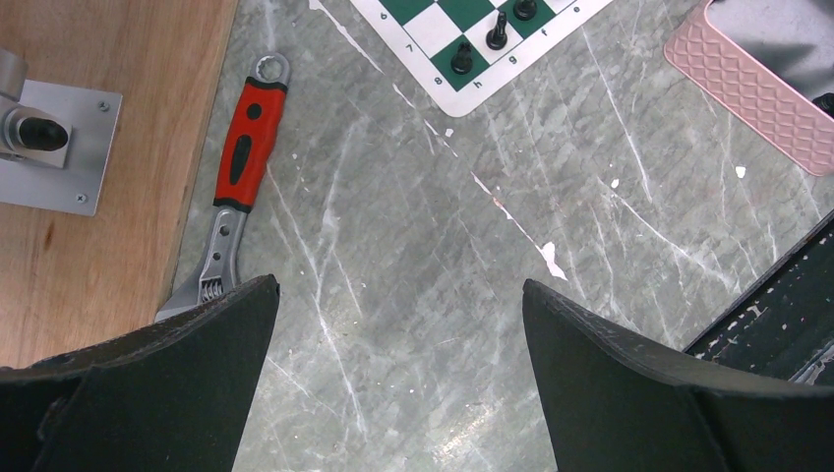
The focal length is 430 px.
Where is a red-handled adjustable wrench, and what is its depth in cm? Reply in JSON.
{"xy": [259, 110], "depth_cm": 33.8}
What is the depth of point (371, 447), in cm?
32.4
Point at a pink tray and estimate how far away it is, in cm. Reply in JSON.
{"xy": [762, 100], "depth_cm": 32.6}
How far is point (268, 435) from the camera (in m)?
0.32
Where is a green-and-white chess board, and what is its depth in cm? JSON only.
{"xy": [424, 27], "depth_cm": 35.9}
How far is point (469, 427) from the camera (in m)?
0.33
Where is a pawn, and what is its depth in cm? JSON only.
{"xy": [461, 59], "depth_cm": 35.3}
